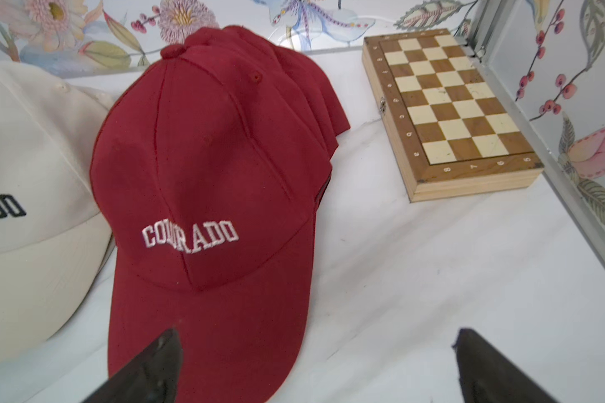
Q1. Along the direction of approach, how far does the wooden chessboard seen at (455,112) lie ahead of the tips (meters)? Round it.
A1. 0.25 meters.

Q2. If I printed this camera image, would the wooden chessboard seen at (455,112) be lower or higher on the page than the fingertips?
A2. Higher.

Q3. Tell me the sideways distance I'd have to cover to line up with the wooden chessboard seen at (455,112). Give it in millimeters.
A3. Right 147 millimeters.

